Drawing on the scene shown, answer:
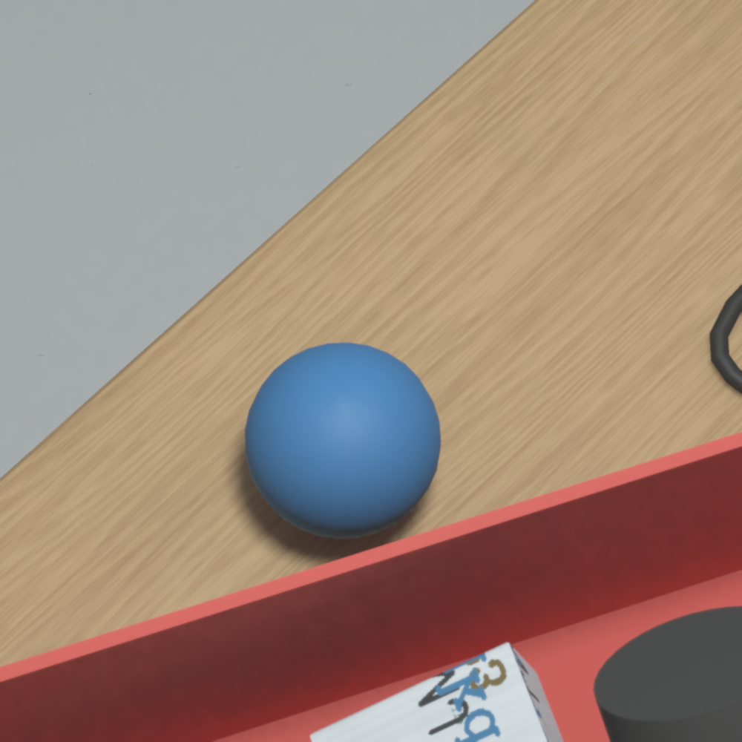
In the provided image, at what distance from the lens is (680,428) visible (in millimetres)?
1001

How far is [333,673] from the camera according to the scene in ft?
3.04

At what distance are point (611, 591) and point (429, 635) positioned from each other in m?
0.07

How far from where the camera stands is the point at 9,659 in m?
0.96

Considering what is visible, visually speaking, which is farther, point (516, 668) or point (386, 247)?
point (386, 247)

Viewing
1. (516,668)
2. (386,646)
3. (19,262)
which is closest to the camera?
(516,668)

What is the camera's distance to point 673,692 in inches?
30.40

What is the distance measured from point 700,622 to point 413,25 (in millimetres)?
1185

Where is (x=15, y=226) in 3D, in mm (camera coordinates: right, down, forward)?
(-235, -96, 1877)

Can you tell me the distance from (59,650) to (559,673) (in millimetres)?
199

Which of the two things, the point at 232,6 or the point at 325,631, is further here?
the point at 232,6

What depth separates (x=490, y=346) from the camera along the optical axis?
1.01 meters

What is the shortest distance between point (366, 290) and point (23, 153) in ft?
3.00

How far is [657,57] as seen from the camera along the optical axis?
1067 mm

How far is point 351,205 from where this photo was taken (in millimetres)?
1039

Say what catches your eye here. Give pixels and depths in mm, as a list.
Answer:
- ball (343,440): 929 mm

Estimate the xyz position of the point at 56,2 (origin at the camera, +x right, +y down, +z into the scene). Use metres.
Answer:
(-0.217, -0.254, 1.952)

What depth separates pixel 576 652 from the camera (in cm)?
96.2
